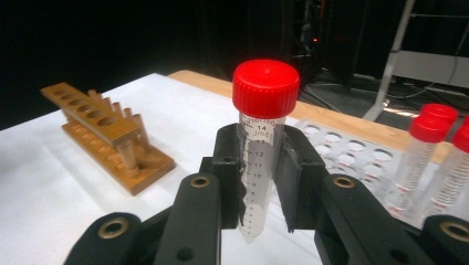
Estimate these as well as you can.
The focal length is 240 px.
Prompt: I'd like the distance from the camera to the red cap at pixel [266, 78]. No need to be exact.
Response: 0.06 metres

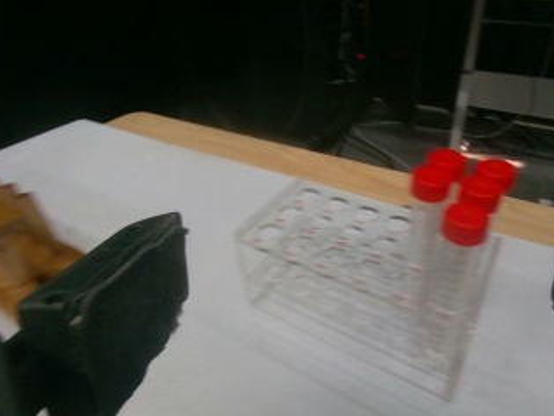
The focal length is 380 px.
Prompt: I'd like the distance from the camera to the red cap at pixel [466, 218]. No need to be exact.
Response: 0.17 metres

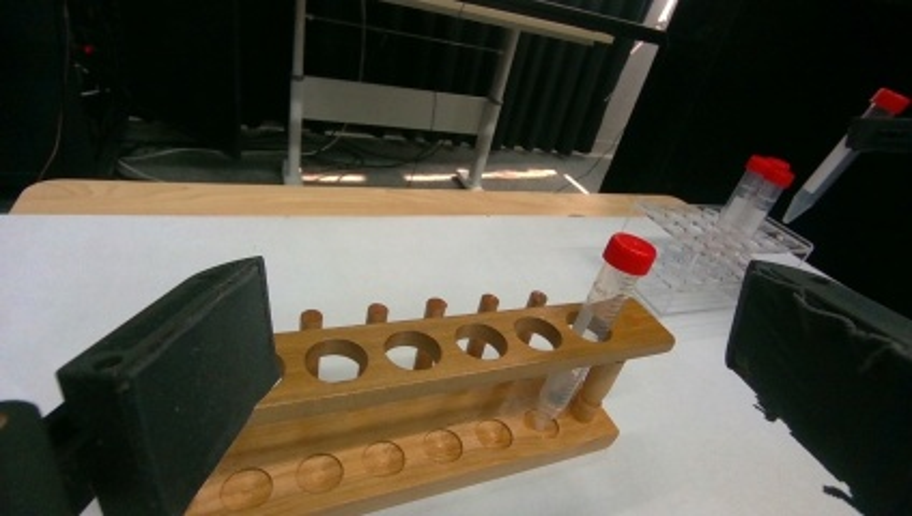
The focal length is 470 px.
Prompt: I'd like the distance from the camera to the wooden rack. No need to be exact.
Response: 0.23 metres

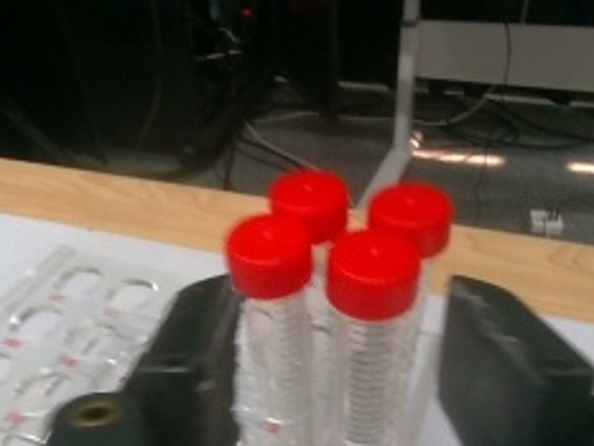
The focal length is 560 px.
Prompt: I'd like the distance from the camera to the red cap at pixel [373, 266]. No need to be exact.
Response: 0.12 metres

